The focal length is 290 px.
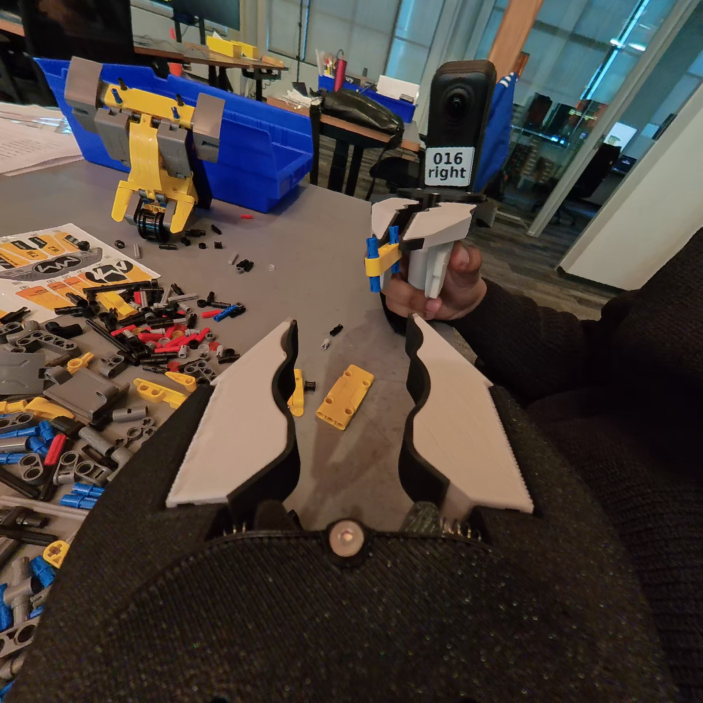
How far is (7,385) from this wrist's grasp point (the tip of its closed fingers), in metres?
0.20

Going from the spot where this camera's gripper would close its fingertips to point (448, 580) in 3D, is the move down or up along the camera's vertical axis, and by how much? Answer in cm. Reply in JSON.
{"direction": "down", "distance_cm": 5.1}

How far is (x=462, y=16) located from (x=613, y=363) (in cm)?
639.9

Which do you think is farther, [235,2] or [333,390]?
[235,2]

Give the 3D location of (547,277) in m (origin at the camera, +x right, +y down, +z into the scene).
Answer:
(1.772, -0.671, 2.671)

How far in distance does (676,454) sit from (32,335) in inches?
16.51

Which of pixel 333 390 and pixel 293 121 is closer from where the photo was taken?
pixel 333 390

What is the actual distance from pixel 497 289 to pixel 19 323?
405mm

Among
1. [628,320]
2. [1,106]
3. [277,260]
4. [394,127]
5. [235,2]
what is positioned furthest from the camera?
[235,2]

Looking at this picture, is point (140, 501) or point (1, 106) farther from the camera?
point (1, 106)

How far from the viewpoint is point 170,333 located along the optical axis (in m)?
0.23

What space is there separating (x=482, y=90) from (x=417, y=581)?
28.8 centimetres

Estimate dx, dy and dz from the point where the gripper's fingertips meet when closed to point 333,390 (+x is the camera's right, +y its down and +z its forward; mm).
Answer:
(-13, 44, 71)

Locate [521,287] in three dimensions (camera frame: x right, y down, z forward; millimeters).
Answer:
(1354, -507, 2353)

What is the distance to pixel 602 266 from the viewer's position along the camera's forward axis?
2626 millimetres

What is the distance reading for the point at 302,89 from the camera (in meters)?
1.66

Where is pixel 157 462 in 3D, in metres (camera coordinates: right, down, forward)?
(-0.045, 0.026, 0.069)

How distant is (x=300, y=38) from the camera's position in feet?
14.64

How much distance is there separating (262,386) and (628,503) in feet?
0.77

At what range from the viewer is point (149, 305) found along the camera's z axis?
24.6 centimetres

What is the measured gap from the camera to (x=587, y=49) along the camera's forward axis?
402.6 centimetres

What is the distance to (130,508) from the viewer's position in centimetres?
6.0

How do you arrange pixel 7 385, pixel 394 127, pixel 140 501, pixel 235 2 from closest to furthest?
pixel 140 501 → pixel 7 385 → pixel 394 127 → pixel 235 2

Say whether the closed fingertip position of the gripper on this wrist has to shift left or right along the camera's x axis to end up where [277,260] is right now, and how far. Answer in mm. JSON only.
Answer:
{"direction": "left", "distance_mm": 88}

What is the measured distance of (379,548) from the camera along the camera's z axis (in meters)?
0.05

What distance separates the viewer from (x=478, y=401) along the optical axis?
0.09 meters

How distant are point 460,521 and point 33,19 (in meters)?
2.24
